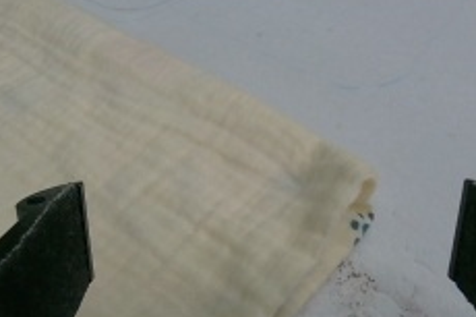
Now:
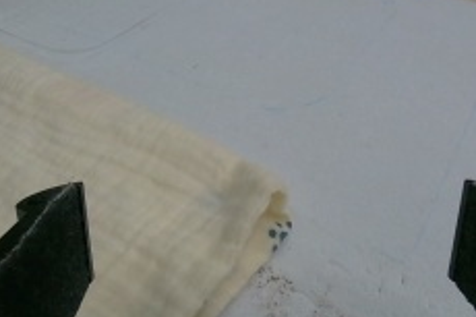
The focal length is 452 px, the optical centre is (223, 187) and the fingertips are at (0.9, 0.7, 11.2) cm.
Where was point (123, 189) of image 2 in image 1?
[190, 163]
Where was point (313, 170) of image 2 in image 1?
[395, 158]
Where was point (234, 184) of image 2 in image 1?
[314, 167]
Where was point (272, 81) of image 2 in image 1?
[346, 57]
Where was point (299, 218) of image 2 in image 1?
[380, 209]
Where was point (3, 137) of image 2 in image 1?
[57, 97]
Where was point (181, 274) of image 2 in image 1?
[259, 264]
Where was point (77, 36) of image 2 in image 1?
out of view
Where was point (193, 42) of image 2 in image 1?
[259, 8]
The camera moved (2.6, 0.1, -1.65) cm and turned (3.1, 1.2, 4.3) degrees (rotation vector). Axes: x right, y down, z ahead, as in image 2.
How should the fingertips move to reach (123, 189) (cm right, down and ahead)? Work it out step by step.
In image 1: (190, 163)
Lens distortion: small
With the camera's turn undone = (190, 163) rotated by (-3.1, -1.2, -4.3) degrees = (180, 190)
Shift in x = 180 - 123 = 57 px
Pixels from centre = 180 - 223 = -43 px
Depth = (focal length * move right - pixels from centre * move ahead) / shift = (452 * 2.6 - (-43) * (-1.65)) / 57 = (1175.2 - 70.95) / 57 = 1104.25 / 57 = 19.4 cm
Right of the camera = (x - centre x) * depth / focal length = (123 - 223) * 19.4 / 452 = -4.3 cm
Down from the camera = (y - centre y) * depth / focal length = (189 - 187) * 19.4 / 452 = 0.1 cm
Offset = (right, down, depth) - fingertips = (-4.3, 0.1, 19.4) - (0.9, 0.7, 11.2) = (-5.2, -0.6, 8.2) cm
If I closed now, would that point be between the fingertips? no
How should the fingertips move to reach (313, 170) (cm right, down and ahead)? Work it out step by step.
In image 1: (395, 158)
Lens distortion: small
With the camera's turn undone = (395, 158) rotated by (-3.1, -1.2, -4.3) degrees = (382, 170)
Shift in x = 382 - 313 = 69 px
Pixels from centre = 382 - 223 = 159 px
Depth = (focal length * move right - pixels from centre * move ahead) / shift = (452 * 2.6 - 159 * (-1.65)) / 69 = (1175.2 - (-262.35)) / 69 = 1437.55 / 69 = 20.8 cm
Right of the camera = (x - centre x) * depth / focal length = (313 - 223) * 20.8 / 452 = 4.1 cm
Down from the camera = (y - centre y) * depth / focal length = (170 - 187) * 20.8 / 452 = -0.8 cm
Offset = (right, down, depth) - fingertips = (4.1, -0.8, 20.8) - (0.9, 0.7, 11.2) = (3.2, -1.5, 9.6) cm
If I closed now, would that point be between the fingertips? no
